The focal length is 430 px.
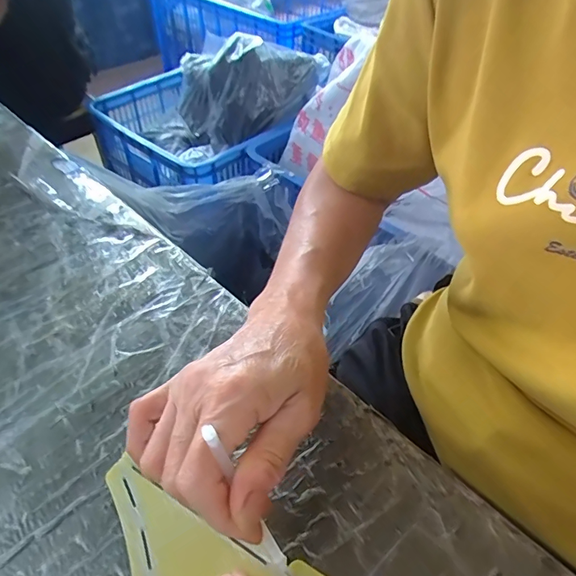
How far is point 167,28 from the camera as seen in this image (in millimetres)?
2060

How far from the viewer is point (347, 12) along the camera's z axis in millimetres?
1590

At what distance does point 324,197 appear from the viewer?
0.339 metres

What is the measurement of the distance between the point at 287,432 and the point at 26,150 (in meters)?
0.475

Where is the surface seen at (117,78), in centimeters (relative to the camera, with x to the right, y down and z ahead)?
(-91.8, -113.0, 233.8)

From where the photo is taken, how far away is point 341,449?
270mm

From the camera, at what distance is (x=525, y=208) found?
21.0 centimetres

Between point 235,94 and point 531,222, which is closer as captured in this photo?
point 531,222

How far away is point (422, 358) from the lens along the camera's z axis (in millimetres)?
361

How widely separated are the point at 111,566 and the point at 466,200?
278 millimetres

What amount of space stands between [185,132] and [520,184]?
94.2cm

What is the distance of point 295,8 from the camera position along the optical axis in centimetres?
247.1

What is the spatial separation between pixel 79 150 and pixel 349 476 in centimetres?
203.7

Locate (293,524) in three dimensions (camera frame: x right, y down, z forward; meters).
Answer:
(0.003, 0.134, 0.246)

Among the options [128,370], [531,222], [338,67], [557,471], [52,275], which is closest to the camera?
[531,222]

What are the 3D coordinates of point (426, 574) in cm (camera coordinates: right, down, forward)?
(7.3, 15.1, 22.8)

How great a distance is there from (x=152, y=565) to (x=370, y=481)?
0.129m

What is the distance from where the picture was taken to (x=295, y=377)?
210mm

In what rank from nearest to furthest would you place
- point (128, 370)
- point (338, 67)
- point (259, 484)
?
point (259, 484)
point (128, 370)
point (338, 67)

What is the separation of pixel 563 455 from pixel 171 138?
99.9 cm

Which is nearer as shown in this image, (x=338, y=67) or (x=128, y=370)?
(x=128, y=370)

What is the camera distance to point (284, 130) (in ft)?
3.020

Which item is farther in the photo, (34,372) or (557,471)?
(34,372)
